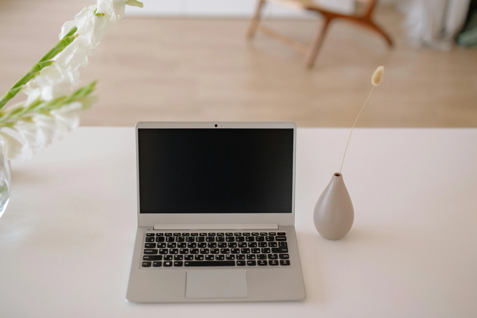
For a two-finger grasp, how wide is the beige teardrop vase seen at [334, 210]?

0.07 meters

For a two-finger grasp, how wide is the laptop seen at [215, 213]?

0.30 meters

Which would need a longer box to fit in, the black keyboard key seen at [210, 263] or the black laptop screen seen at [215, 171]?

the black laptop screen

